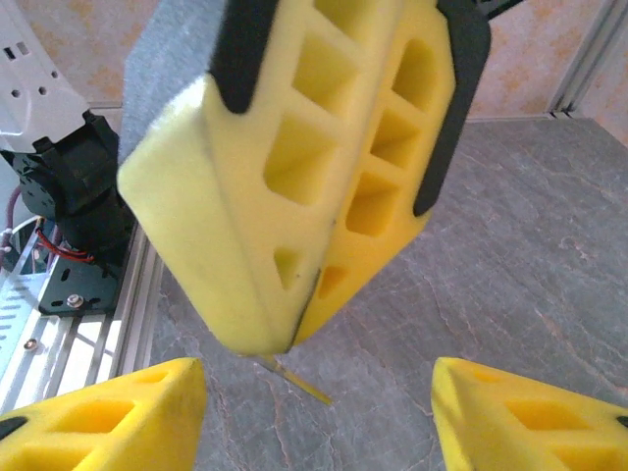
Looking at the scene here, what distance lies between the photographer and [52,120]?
302mm

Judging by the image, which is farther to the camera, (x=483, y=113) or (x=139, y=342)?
(x=483, y=113)

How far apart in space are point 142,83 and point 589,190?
0.628 metres

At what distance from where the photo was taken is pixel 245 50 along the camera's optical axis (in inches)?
1.78

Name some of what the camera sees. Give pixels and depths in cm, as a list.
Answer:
- key (296, 381): 33.1 cm

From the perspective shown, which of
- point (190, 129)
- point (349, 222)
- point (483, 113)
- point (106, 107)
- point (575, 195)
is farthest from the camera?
point (483, 113)

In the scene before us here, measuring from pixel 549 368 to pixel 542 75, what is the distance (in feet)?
1.914

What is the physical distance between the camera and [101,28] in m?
0.559

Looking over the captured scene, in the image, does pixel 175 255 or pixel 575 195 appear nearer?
pixel 175 255

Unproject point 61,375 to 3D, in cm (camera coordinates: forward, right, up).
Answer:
(33.1, -22.4, -12.5)

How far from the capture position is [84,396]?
7.1 centimetres

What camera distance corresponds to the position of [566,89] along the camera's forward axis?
0.719 metres

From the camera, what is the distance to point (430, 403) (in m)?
0.328

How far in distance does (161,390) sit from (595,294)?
0.475m

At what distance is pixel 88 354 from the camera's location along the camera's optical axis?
1.131 feet

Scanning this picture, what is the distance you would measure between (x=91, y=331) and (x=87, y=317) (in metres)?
0.018

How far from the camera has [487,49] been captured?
0.074 metres

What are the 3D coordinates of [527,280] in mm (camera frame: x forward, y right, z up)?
(423, 232, -53)
